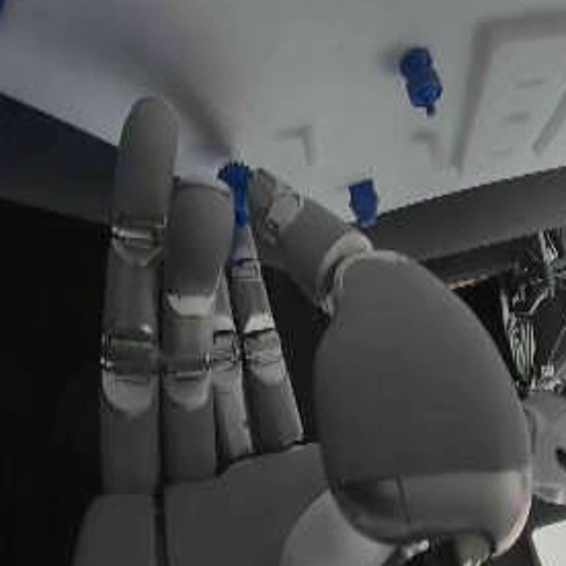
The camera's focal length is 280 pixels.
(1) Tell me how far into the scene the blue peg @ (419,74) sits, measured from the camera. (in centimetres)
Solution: The depth is 8.5 centimetres.
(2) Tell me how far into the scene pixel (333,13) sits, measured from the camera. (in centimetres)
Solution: The depth is 7.2 centimetres.
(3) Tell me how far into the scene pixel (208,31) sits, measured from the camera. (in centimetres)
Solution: The depth is 7.4 centimetres.
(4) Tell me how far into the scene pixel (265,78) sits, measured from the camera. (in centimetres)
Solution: The depth is 9.7 centimetres.
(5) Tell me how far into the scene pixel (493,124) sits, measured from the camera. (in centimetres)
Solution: The depth is 11.5 centimetres.
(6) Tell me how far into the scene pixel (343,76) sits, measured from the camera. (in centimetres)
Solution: The depth is 9.9 centimetres.
